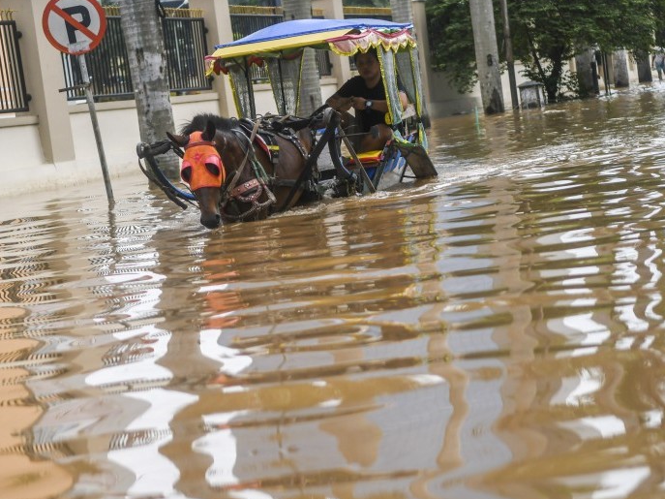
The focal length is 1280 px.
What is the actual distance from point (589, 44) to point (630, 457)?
3422 cm

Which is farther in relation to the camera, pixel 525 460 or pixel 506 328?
pixel 506 328

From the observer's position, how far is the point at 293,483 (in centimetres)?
310

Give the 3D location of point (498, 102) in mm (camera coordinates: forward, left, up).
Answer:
(33016, -4265, 3792)

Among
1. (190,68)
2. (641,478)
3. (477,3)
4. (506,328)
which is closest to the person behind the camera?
(641,478)

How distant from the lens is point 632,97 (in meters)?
32.9

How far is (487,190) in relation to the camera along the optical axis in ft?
36.9

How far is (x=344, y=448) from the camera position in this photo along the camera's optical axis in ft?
11.0

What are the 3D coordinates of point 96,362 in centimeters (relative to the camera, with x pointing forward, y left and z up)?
(497, 92, -44)

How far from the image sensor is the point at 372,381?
408 cm

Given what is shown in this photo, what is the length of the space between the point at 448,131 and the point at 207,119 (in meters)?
15.7

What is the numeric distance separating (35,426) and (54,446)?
0.30m

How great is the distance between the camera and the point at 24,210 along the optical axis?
50.9ft

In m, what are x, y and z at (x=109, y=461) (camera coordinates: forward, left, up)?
(3.44, 0.60, -0.57)

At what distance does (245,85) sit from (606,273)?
9.10m

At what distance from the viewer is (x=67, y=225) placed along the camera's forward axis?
12.7 meters

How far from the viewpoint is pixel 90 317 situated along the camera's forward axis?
20.5 ft

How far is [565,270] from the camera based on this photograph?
5.97 meters

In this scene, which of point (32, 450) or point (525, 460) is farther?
point (32, 450)

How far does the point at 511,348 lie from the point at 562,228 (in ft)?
11.6

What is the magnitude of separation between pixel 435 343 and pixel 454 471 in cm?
156

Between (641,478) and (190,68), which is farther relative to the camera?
(190,68)

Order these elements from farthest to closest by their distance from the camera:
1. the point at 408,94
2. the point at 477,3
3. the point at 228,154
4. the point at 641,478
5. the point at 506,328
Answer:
the point at 477,3
the point at 408,94
the point at 228,154
the point at 506,328
the point at 641,478
